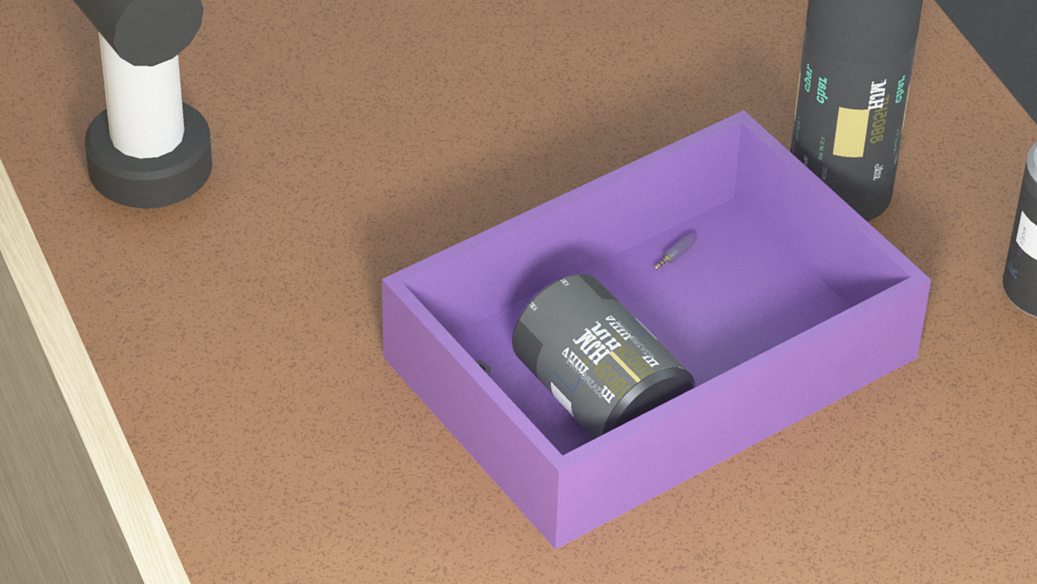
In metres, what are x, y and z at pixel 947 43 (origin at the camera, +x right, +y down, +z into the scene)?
(0.325, -0.188, 2.162)

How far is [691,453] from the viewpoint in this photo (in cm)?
183.3

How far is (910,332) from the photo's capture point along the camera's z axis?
1904 millimetres

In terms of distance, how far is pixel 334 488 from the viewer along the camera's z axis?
183.9 cm

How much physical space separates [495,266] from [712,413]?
0.194 metres

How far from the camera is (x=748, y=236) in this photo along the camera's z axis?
200.6 cm

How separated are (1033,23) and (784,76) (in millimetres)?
1074

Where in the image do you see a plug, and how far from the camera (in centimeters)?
(677, 250), 198.2 centimeters

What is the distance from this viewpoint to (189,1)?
1.912 metres

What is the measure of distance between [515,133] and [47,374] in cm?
65.9

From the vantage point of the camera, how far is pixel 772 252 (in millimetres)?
1995

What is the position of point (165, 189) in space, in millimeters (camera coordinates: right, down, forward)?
(-248, -72, 2002)

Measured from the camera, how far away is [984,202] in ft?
6.691

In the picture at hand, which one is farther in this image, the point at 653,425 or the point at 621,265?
the point at 621,265

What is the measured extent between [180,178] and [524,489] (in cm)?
37.0

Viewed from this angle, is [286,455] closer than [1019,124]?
Yes

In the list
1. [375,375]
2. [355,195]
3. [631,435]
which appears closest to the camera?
[631,435]
